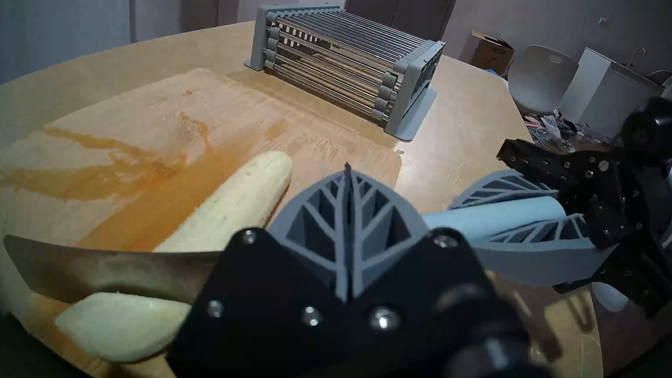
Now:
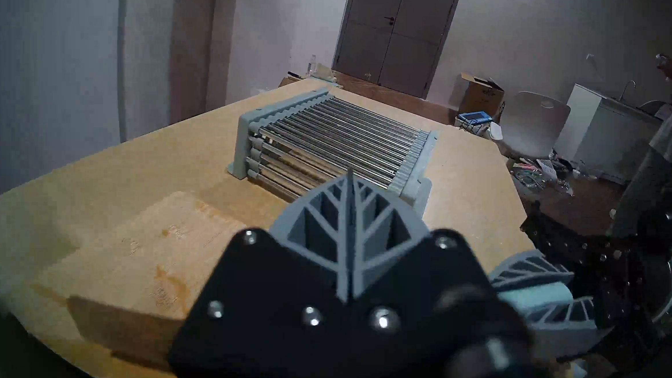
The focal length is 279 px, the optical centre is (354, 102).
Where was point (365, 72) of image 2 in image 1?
hidden
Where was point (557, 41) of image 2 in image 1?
[571, 2]
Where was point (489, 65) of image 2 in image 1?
[501, 23]
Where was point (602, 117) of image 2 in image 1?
[610, 81]
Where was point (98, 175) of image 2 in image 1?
[122, 61]
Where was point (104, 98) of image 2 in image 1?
[117, 40]
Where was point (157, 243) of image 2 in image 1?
[181, 99]
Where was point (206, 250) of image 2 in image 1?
[228, 105]
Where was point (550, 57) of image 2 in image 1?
[562, 19]
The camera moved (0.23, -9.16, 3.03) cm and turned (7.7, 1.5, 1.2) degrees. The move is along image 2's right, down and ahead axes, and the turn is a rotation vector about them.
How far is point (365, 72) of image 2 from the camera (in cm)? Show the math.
Same point in image 1: hidden, so can't triangulate
Depth by eye ≈ 433.3 cm
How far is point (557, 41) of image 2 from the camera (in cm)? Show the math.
Same point in image 1: (571, 2)
Lens distortion: too large to triangulate
Depth by eye ≈ 348.3 cm
